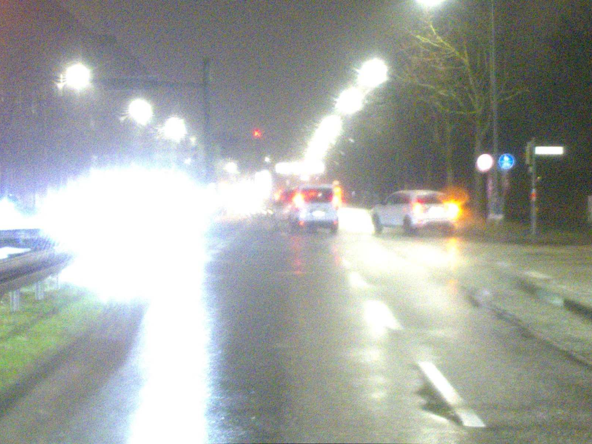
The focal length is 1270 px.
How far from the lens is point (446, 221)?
44.4m

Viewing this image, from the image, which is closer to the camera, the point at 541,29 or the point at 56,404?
the point at 56,404

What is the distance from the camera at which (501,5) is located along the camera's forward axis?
55707mm

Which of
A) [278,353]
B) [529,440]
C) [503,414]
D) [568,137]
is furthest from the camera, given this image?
[568,137]

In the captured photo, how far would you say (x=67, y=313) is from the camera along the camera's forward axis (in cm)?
1385

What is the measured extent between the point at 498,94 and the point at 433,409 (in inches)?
1751

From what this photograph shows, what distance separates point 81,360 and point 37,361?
1031 mm

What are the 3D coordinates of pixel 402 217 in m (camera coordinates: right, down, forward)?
(3.88, -0.18, 46.41)

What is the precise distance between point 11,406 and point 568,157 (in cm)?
3901

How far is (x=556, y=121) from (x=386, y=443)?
39.2 meters

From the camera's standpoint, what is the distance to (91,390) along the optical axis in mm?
10146

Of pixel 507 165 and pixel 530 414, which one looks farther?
pixel 507 165

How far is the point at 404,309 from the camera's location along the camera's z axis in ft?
55.7

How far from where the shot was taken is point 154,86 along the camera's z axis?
150ft

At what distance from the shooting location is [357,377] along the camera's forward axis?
1077 centimetres

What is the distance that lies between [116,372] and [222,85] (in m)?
35.0

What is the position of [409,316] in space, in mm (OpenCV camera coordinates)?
(1400, 1169, 15706)

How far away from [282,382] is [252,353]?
1.78 m

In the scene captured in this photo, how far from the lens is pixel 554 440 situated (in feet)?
26.4

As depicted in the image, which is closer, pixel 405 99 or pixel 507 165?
pixel 507 165

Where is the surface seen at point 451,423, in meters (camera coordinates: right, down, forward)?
(1.07, 1.38, 8.70)

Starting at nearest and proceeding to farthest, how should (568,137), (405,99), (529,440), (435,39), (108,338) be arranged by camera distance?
1. (529,440)
2. (108,338)
3. (568,137)
4. (435,39)
5. (405,99)

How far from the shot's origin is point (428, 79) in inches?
2241
